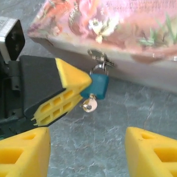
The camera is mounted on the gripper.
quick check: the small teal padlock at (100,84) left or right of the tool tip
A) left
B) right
B) right
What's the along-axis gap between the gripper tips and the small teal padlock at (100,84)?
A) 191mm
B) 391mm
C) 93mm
C) 93mm
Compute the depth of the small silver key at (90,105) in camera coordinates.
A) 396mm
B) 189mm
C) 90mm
B) 189mm
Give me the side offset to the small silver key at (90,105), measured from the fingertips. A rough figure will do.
right 3mm
